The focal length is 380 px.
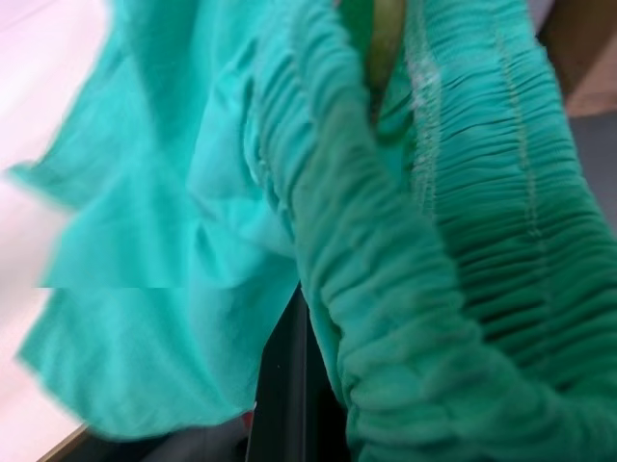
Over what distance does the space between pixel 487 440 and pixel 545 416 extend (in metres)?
0.02

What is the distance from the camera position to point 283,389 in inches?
2.42

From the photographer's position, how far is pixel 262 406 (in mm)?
61

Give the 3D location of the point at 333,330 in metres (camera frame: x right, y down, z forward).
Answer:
(0.005, 0.018, 0.067)

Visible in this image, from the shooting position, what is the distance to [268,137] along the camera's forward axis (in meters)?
0.07

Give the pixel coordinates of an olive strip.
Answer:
(386, 43)

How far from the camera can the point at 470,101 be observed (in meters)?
0.10

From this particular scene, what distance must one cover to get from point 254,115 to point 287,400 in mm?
51

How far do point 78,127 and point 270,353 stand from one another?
239mm

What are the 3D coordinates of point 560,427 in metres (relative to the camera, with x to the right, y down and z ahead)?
(0.047, 0.036, 0.068)

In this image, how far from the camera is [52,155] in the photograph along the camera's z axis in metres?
0.25

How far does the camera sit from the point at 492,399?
6.2 cm

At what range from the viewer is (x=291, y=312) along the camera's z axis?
0.07 meters

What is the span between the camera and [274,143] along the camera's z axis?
6.8 cm
